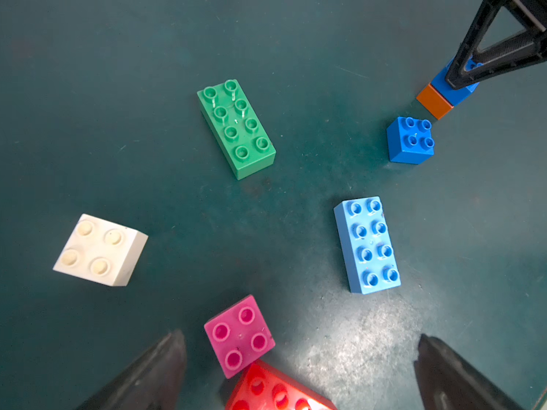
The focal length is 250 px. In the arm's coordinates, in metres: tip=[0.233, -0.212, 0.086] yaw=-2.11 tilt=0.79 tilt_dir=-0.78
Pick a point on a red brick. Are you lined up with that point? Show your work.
Red brick: at (282, 406)
Spot straight below the gripper: (277, 327)
Error right in the image ≈ 0.002 m
Error up in the image ≈ -0.036 m
Image right, in the arm's axes = (cos(yaw), sin(yaw)) = (cos(-2.11), sin(-2.11)) = (-0.513, -0.858)
Image up, in the arm's axes = (-sin(yaw), cos(yaw)) = (0.858, -0.513)
Move = error right · image right + error up · image up = 0.002 · (-0.513, -0.858) + (-0.036) · (0.858, -0.513) = (-0.032, 0.017) m
New position = tip + move = (0.233, -0.212) + (-0.032, 0.017) = (0.201, -0.195) m
Distance to move = √((-0.032)² + 0.017²) = 0.036 m
Lined up (within 0.02 m)? 0.036 ≥ 0.02, so no
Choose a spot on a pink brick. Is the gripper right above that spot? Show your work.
Pink brick: at (238, 336)
Spot straight below the gripper: (277, 327)
Error right in the image ≈ -0.025 m
Error up in the image ≈ -0.002 m
Image right, in the arm's axes = (cos(yaw), sin(yaw)) = (cos(-2.11), sin(-2.11)) = (-0.513, -0.858)
Image up, in the arm's axes = (-sin(yaw), cos(yaw)) = (0.858, -0.513)
Move = error right · image right + error up · image up = -0.025 · (-0.513, -0.858) + (-0.002) · (0.858, -0.513) = (0.011, 0.022) m
New position = tip + move = (0.233, -0.212) + (0.011, 0.022) = (0.244, -0.190) m
Distance to move = √(0.011² + 0.022²) = 0.025 m
Lined up (within 0.02 m)? 0.025 ≥ 0.02, so no
